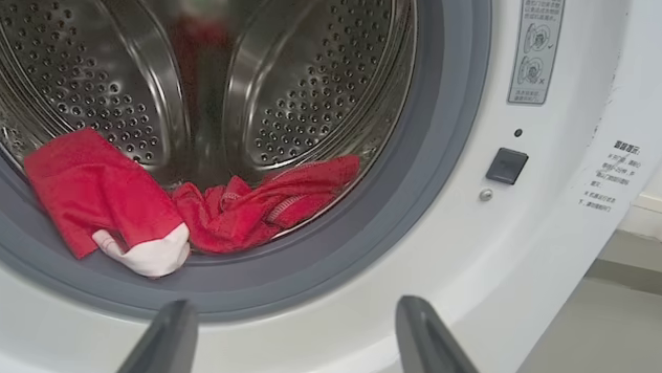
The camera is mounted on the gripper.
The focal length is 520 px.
* **3D distance between point (263, 239) and point (578, 216):** 23.0 cm
* **farther item, point (263, 239) vs point (504, 123):** point (263, 239)
* **point-to-point distance point (305, 226)–point (627, 180):** 22.8 cm
